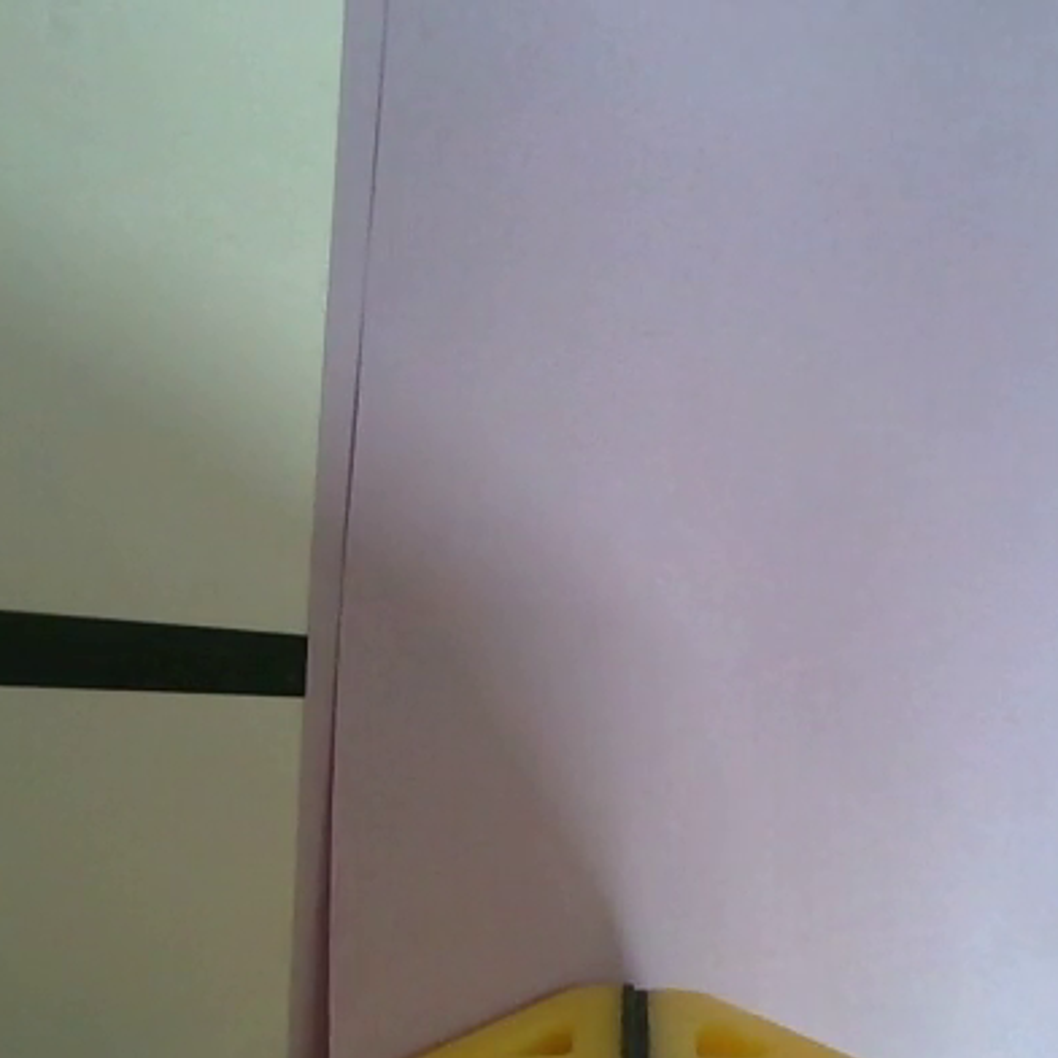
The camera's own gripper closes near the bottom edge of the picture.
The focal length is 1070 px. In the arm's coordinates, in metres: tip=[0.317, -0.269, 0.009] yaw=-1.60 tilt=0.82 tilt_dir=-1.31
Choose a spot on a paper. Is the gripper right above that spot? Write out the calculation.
Paper: pixel (786, 541)
Where the gripper would land: (610, 1029)
Error right in the picture ≈ 0.022 m
Error up in the picture ≈ 0.042 m
Picture right, in the arm's axes = (cos(yaw), sin(yaw)) = (cos(-1.60), sin(-1.60)) = (-0.029, -1.000)
Picture up, in the arm's axes = (-sin(yaw), cos(yaw)) = (1.000, -0.029)
Move = error right · picture right + error up · picture up = 0.022 · (-0.029, -1.000) + 0.042 · (1.000, -0.029) = (0.041, -0.023) m
Goal = tip + move = (0.317, -0.269) + (0.041, -0.023) = (0.358, -0.292) m
Length of the move = √(0.041² + (-0.023)²) = 0.047 m
Lined up (within 0.02 m)? 0.047 ≥ 0.02, so no
